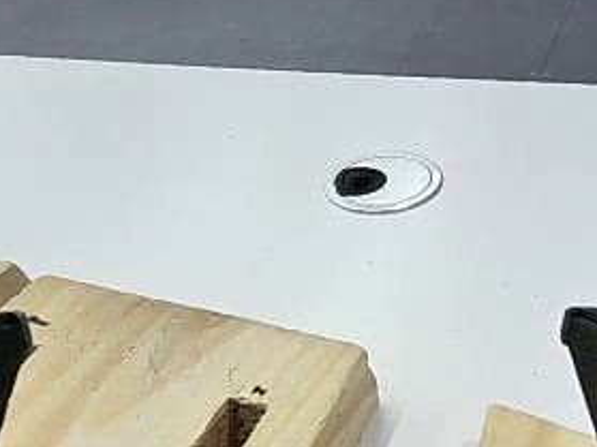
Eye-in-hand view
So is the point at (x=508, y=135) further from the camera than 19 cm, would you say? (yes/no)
Yes

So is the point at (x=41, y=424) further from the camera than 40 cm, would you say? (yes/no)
No

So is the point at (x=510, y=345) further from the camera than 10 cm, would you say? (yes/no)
Yes

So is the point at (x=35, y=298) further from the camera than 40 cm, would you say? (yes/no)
No

